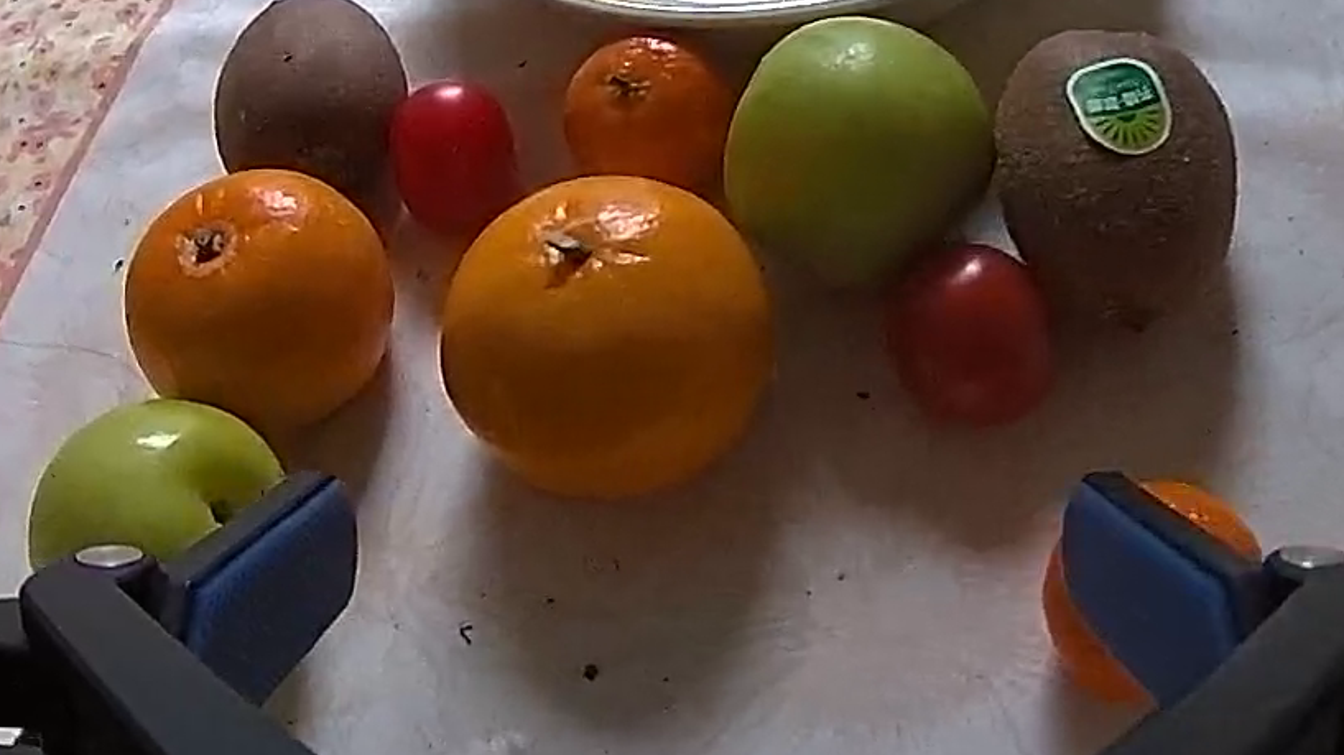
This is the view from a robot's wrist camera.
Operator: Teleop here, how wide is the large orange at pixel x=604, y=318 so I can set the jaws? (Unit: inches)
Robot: 2.4 in
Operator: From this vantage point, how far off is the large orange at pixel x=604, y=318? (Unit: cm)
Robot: 21.0 cm
